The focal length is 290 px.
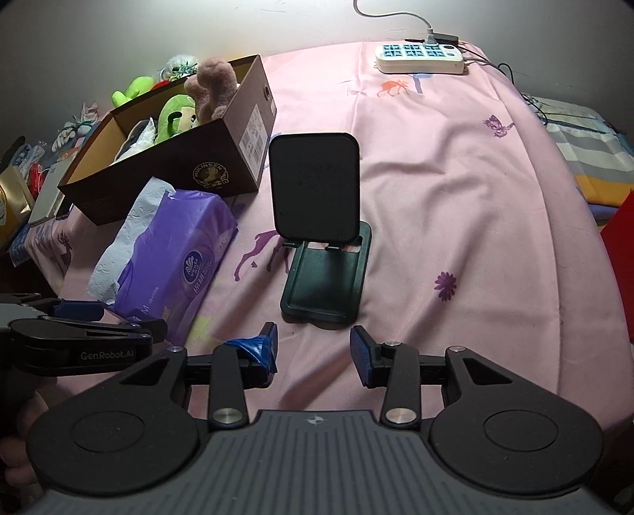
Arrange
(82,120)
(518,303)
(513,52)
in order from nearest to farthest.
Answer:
(518,303) < (513,52) < (82,120)

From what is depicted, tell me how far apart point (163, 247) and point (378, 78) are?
0.434m

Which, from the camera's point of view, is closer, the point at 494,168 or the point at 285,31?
the point at 494,168

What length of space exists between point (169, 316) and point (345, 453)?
0.236 m

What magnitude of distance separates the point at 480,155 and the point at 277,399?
0.353 m

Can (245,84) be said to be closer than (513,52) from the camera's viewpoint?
Yes

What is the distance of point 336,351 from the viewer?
0.760 ft

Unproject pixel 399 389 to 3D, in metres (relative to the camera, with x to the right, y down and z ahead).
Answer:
(0.021, 0.033, 0.067)

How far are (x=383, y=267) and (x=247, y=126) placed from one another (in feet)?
0.749

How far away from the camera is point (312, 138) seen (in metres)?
0.200

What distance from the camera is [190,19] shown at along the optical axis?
19.97 inches

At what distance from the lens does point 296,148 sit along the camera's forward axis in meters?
0.207

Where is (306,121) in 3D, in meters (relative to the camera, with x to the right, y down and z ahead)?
(-0.014, -0.208, 0.417)

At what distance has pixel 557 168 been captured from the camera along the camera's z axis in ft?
0.926

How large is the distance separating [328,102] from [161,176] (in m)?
0.288

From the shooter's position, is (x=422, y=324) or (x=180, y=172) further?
(x=180, y=172)

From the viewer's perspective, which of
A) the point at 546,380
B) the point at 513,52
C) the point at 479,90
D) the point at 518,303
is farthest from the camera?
the point at 513,52

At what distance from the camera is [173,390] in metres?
0.064

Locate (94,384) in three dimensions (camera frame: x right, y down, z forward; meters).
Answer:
(-0.268, 0.151, 0.257)

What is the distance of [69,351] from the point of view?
3.88 inches

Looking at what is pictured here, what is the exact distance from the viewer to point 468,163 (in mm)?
312

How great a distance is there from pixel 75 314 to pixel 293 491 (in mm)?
246

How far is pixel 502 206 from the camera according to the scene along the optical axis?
272mm
